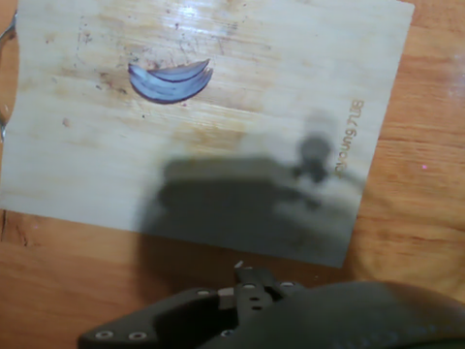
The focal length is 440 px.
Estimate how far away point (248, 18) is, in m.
0.37
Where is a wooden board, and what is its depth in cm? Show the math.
Position in the image: (178, 171)
Edges: (19, 73), (377, 135)
Size in the image = √((377 - 19)² + (135 - 73)²) = 363 px
True size ≈ 32.2 cm
Distance from the camera = focal length · true size / size in the image = 440 · 32.2 / 363 = 39.0 cm
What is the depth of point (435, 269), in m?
0.42
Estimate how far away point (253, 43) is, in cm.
37.7
